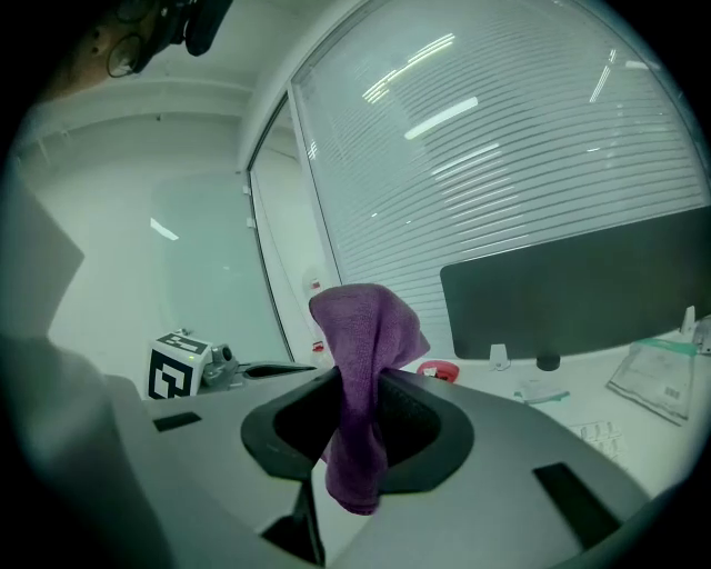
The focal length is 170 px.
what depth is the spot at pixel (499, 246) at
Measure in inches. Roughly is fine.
around 12 in
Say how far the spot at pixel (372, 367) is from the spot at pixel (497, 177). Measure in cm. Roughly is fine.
around 46 cm
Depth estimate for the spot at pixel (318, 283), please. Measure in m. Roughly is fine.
around 1.78 m
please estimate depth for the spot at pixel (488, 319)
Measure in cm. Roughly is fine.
around 31 cm
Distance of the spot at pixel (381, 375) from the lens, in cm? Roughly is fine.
around 9 cm
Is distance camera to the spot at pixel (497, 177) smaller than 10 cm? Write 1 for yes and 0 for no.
0
